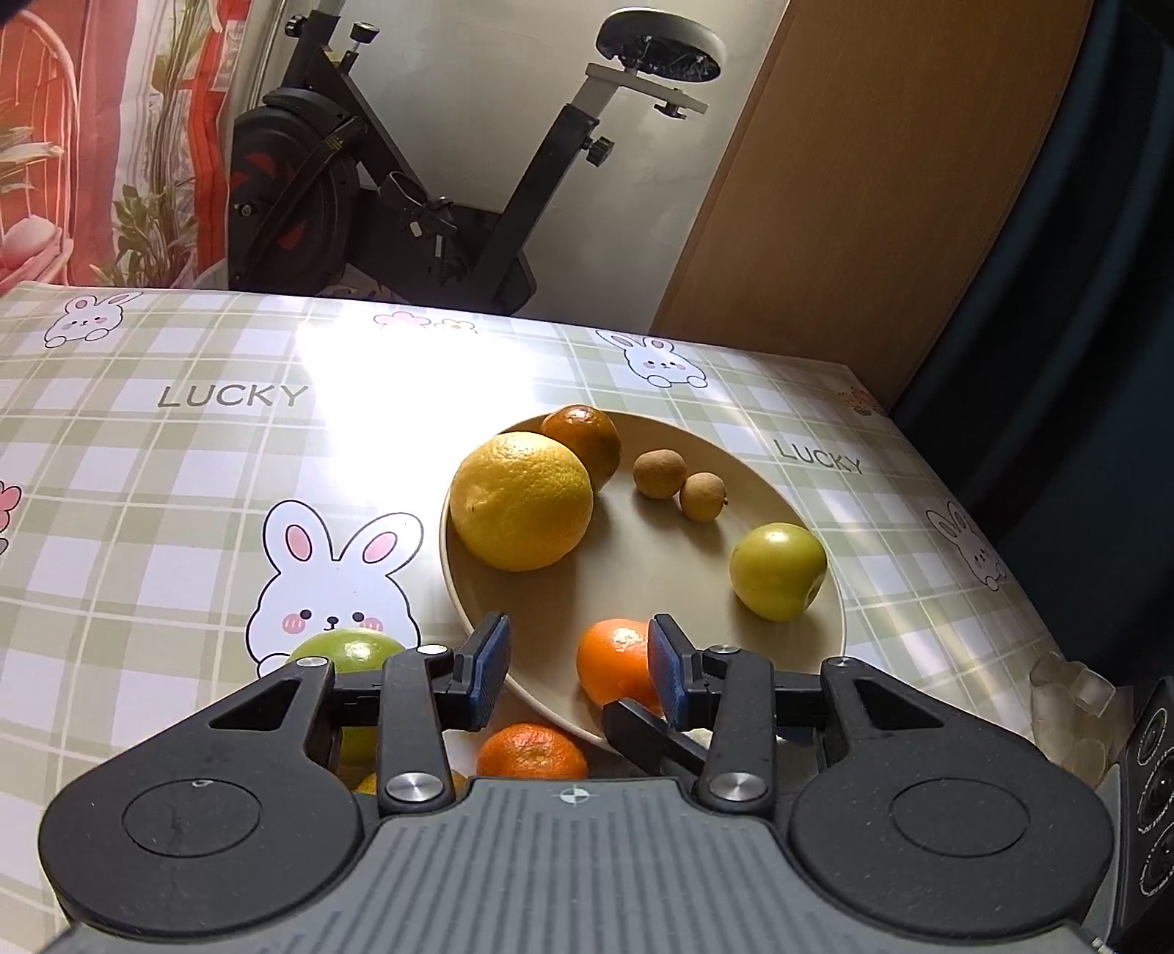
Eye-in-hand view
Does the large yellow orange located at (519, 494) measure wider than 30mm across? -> Yes.
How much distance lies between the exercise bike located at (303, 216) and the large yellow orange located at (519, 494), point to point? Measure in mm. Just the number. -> 1055
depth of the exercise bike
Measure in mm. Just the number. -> 912
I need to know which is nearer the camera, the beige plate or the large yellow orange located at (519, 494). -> large yellow orange
